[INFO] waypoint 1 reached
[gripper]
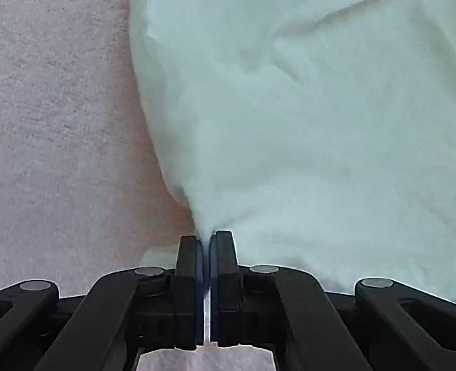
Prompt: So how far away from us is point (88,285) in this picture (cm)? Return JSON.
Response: {"value_cm": 22.9}

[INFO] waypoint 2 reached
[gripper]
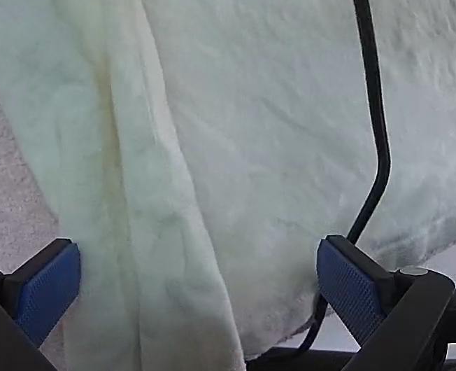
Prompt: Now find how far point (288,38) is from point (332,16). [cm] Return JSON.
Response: {"value_cm": 2.5}

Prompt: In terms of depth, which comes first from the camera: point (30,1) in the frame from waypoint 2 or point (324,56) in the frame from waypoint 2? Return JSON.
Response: {"value": "point (30,1) in the frame from waypoint 2"}

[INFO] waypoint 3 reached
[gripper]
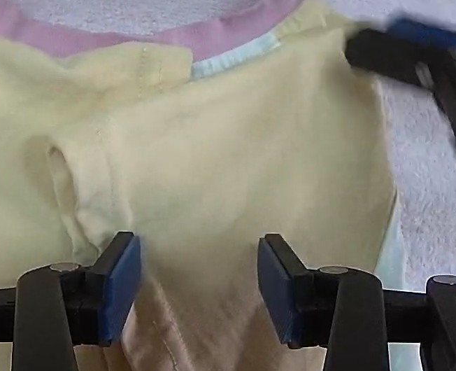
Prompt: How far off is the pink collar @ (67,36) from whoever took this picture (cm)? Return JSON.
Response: {"value_cm": 15.4}

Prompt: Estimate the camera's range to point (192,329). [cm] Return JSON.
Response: {"value_cm": 15.8}

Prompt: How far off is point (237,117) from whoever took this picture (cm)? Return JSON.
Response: {"value_cm": 16.1}

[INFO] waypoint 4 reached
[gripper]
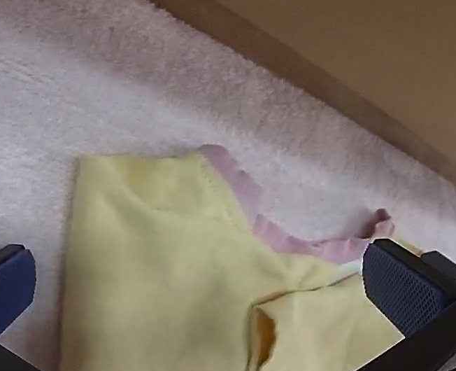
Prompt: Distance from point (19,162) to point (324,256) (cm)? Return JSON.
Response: {"value_cm": 15.5}

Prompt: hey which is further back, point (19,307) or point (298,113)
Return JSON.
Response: {"value": "point (298,113)"}

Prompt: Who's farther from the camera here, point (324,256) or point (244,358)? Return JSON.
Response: {"value": "point (324,256)"}

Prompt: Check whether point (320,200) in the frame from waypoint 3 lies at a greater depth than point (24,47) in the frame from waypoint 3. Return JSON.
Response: {"value": true}

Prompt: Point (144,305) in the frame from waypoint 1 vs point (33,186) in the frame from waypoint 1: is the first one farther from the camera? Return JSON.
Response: {"value": false}

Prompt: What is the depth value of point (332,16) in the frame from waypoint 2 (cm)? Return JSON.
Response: {"value_cm": 20.8}

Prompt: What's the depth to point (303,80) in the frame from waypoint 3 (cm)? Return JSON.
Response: {"value_cm": 17.3}

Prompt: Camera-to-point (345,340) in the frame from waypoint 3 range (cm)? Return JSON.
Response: {"value_cm": 7.9}

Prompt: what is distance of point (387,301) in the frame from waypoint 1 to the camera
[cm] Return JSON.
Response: {"value_cm": 8.8}

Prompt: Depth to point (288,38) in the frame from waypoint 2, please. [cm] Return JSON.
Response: {"value_cm": 20.0}

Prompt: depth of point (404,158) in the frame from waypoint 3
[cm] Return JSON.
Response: {"value_cm": 22.0}

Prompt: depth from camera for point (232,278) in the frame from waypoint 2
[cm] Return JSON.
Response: {"value_cm": 18.7}

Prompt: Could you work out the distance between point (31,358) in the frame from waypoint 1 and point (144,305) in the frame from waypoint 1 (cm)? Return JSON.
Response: {"value_cm": 2.4}

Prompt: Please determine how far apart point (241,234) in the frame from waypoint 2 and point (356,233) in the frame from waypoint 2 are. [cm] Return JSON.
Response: {"value_cm": 5.1}

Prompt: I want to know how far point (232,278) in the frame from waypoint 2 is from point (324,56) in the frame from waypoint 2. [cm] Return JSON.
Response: {"value_cm": 9.6}

